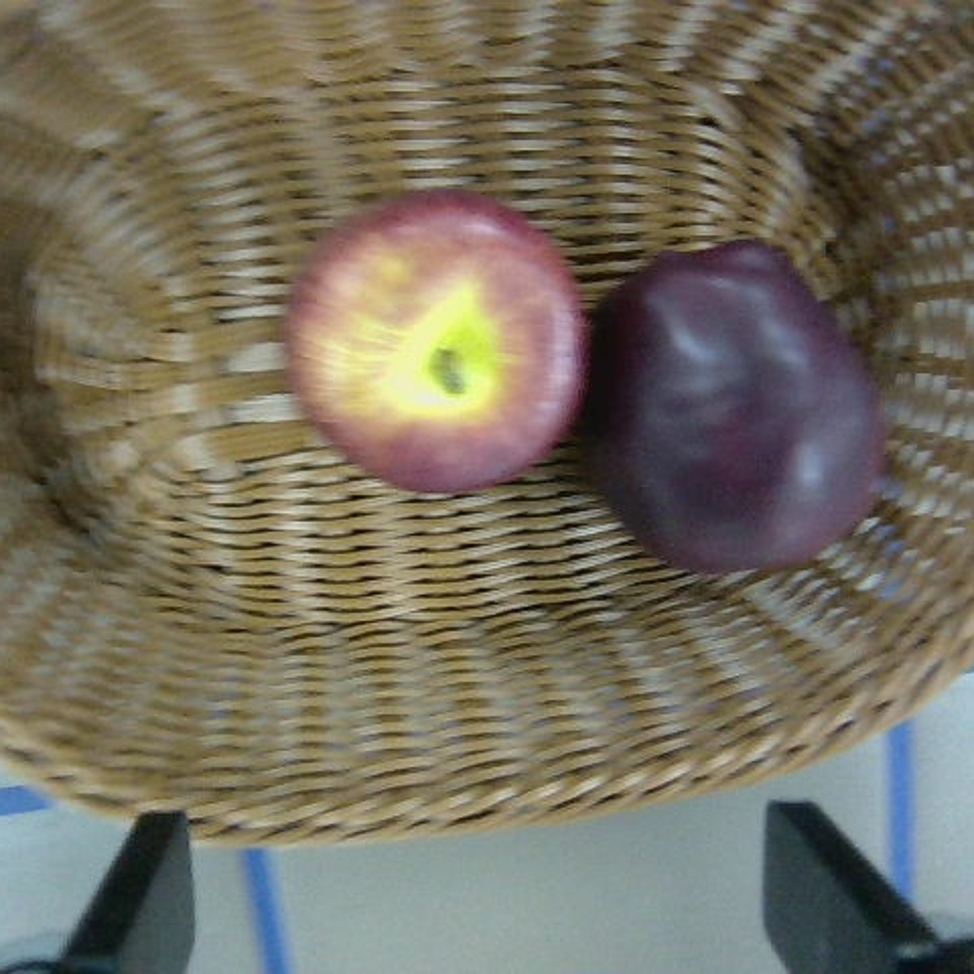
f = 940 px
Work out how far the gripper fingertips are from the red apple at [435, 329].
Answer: 11.1 cm.
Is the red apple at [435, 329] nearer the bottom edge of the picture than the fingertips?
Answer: No.
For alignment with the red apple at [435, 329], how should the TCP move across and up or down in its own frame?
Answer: 0.4 cm to the left, 8.7 cm up.
